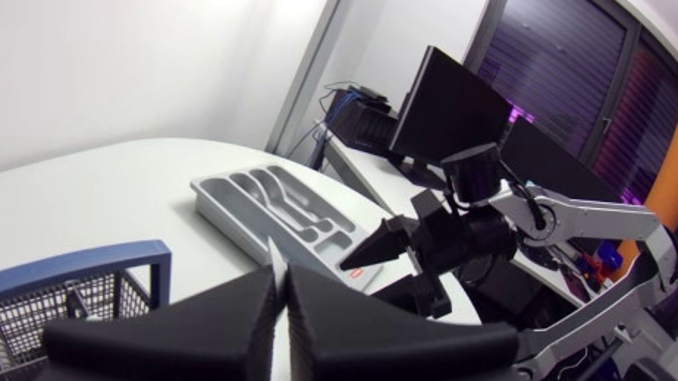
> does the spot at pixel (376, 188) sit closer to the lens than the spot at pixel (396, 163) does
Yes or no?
Yes
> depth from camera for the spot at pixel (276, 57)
1.158 m
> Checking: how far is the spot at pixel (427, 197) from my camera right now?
0.349 m
